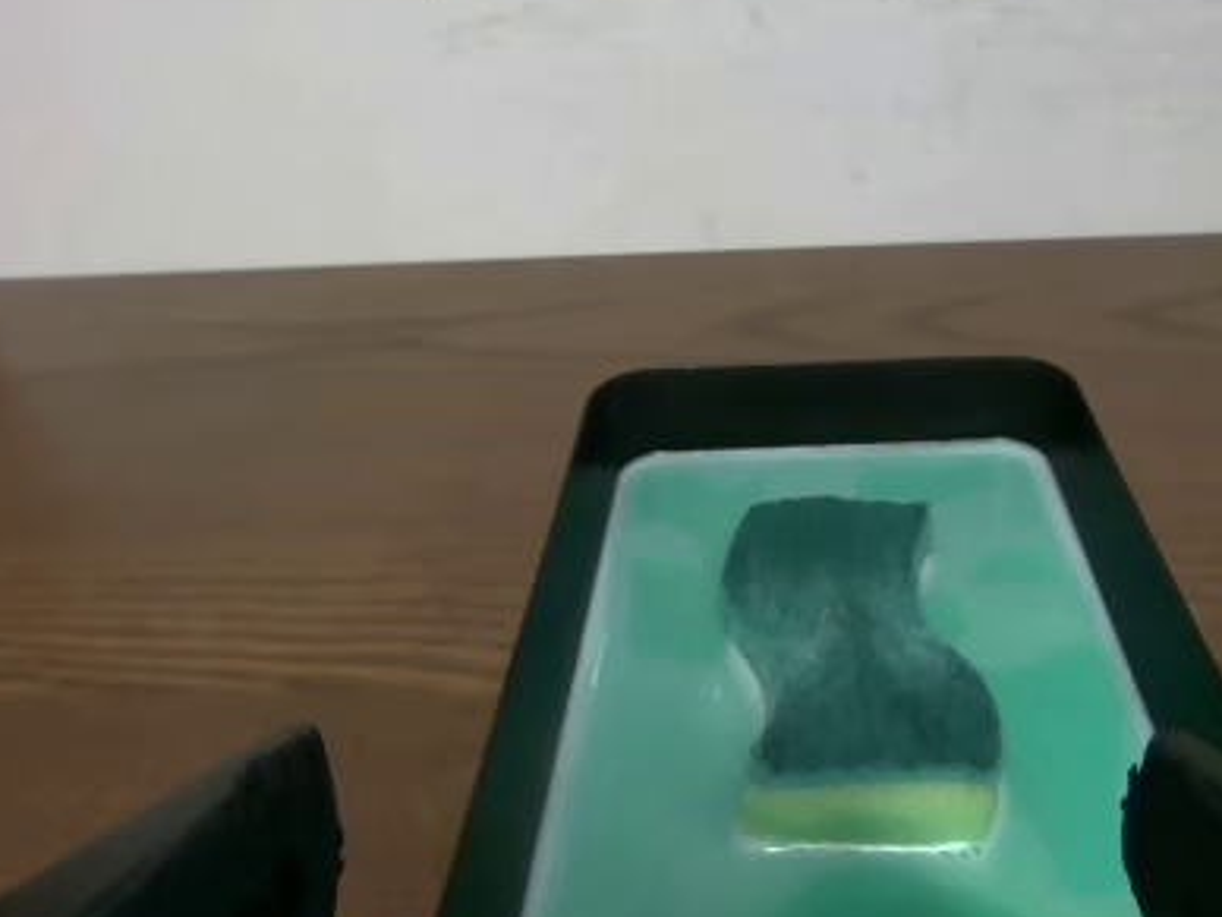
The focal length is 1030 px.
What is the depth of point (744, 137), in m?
0.564
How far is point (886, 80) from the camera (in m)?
0.545
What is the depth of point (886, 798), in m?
0.277
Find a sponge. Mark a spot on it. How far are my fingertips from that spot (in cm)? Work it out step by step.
Where the fingertips would meet: at (722, 783), depth ≈ 9.5 cm
Sponge: at (883, 738), depth ≈ 29.4 cm
Ahead = object depth - fingertip depth = 29.4 - 9.5 = 19.9 cm
Right of the fingertips ≈ 4.4 cm
Down from the fingertips ≈ 5.7 cm
Distance = √(ahead² + right² + down²) = √(19.9² + 4.4² + 5.7²) = 21.2 cm
